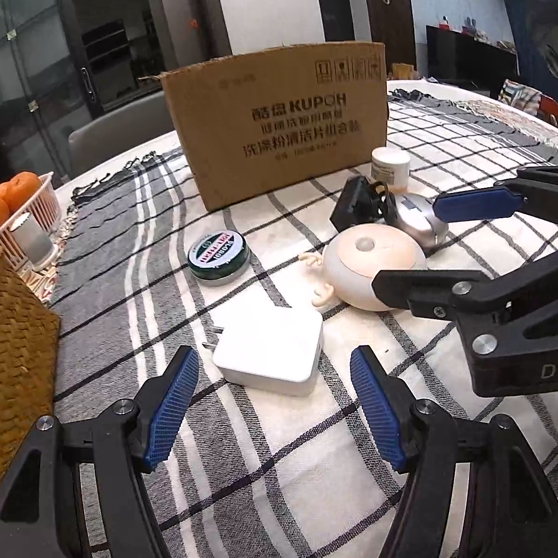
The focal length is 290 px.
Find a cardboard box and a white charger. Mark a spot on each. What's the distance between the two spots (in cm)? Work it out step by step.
Cardboard box: pixel (263, 121), depth ≈ 24.3 cm
White charger: pixel (271, 350), depth ≈ 14.6 cm
Offset across the image ≈ 18.4 cm
Depth offset = 24.3 - 14.6 = 9.7 cm
Distance = √(offset across the image² + depth offset²) = √(18.4² + 9.7²) = 20.8 cm
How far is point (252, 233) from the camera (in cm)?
25.7
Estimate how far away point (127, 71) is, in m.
2.46
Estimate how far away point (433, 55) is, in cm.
216.7
